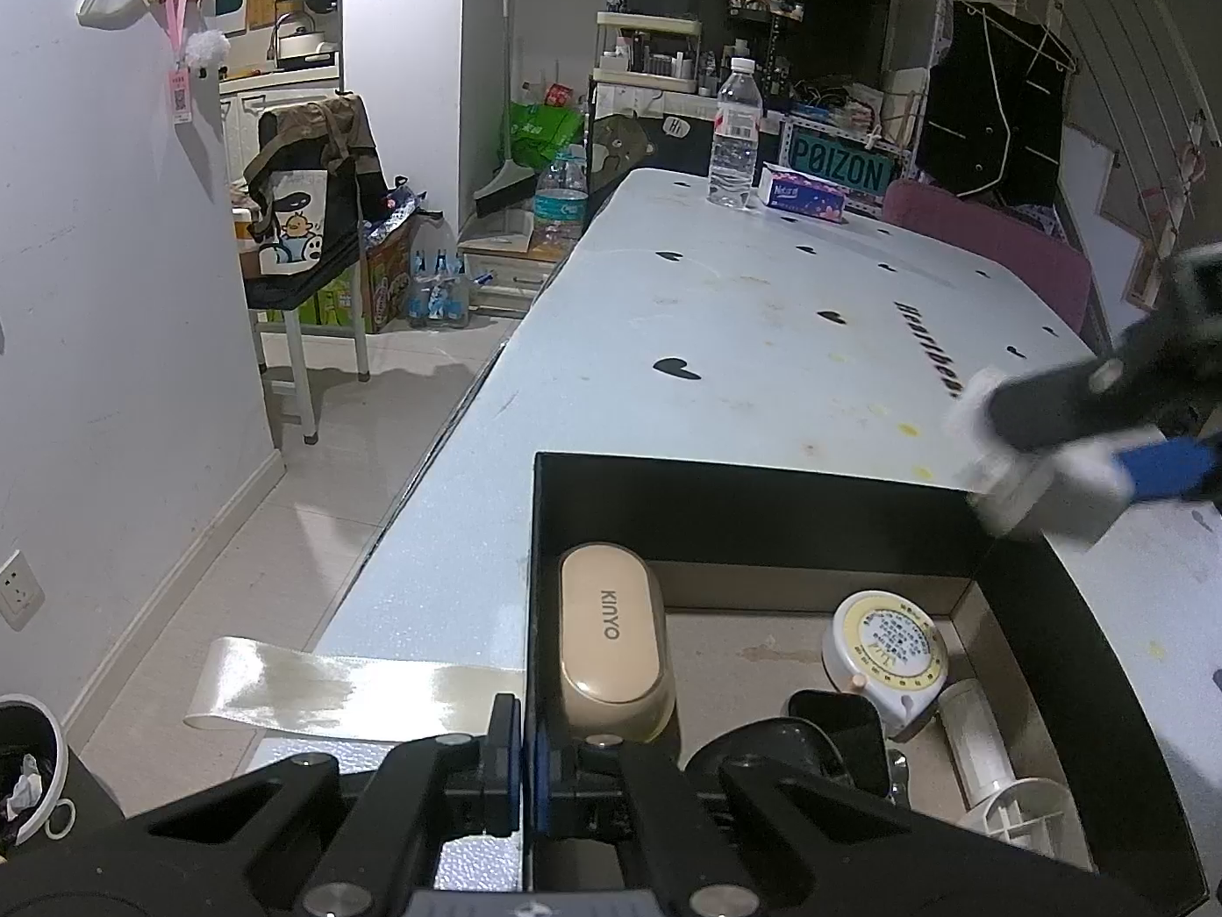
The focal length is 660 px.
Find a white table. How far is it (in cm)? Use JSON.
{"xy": [779, 331], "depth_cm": 46.7}
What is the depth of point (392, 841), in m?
0.069
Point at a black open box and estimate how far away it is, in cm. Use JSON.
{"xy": [753, 502], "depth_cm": 21.4}
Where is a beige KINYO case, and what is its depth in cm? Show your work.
Pixel: (610, 642)
Edge pixels: (559, 646), (668, 641)
Size in pixels = √((668 - 559)² + (646 - 641)²) = 109 px
Physical size ≈ 3.3 cm
Distance = focal length · physical size / size in pixels = 660 · 3.3 / 109 = 20.0 cm
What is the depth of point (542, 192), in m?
1.946
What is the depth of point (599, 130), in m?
1.730
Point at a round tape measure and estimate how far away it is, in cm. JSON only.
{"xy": [884, 651], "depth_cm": 21.4}
